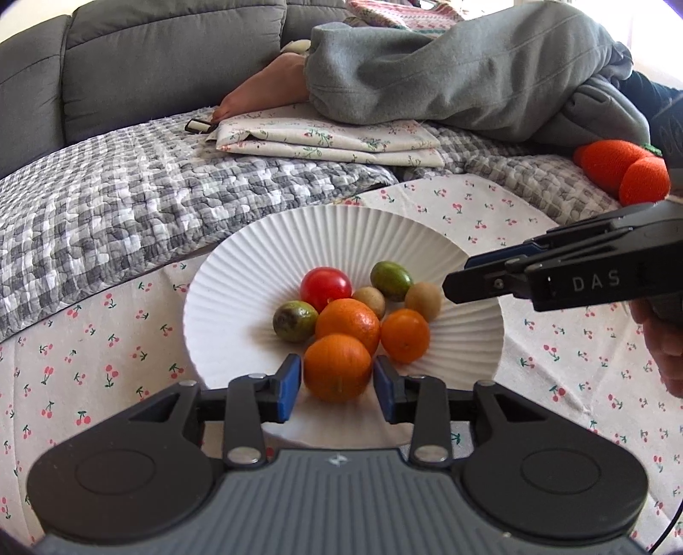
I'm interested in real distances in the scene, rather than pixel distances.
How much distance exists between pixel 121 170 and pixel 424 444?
1.373 feet

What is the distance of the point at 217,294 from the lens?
21.2 cm

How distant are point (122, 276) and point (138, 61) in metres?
0.607

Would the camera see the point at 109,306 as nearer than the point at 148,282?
Yes

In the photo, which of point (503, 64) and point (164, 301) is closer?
point (164, 301)

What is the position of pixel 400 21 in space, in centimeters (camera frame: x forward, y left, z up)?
(51.2, -14.0, 59.0)

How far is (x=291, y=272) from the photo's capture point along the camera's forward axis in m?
0.253

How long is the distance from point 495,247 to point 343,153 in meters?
0.212

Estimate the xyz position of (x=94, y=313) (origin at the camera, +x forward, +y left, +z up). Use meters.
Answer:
(0.226, 0.220, -0.024)

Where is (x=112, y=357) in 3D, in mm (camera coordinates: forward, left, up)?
(198, 176, -55)

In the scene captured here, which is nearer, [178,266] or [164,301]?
[164,301]

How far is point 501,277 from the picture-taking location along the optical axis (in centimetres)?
14.7

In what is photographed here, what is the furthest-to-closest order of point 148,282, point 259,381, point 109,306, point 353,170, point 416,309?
point 353,170 > point 148,282 > point 109,306 > point 416,309 > point 259,381

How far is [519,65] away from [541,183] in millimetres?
263

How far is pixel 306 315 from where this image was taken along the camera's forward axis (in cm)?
20.2

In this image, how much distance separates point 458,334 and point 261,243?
0.168 metres

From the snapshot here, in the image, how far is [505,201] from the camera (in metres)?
0.366

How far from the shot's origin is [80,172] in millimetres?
332

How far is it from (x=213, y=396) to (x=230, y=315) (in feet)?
0.398

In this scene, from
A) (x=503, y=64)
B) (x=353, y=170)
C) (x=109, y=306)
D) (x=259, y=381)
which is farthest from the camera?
(x=503, y=64)

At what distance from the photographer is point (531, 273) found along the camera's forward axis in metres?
0.114

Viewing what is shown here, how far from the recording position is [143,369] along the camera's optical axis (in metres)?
0.196

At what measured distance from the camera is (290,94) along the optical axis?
0.463 meters
